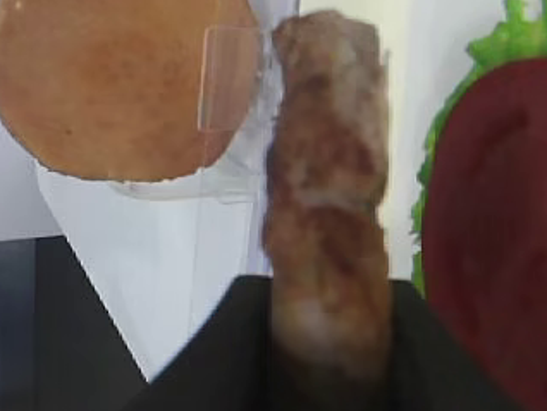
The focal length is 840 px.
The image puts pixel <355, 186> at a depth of 10.3 cm.
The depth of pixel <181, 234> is 43.1 cm.
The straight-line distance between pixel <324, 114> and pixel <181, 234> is 32.8 cm.
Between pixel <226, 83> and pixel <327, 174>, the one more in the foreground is pixel <327, 174>.
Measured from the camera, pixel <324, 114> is 10.8 cm away.
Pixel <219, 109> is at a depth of 31.2 cm.
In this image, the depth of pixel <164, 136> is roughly 31.2 cm.
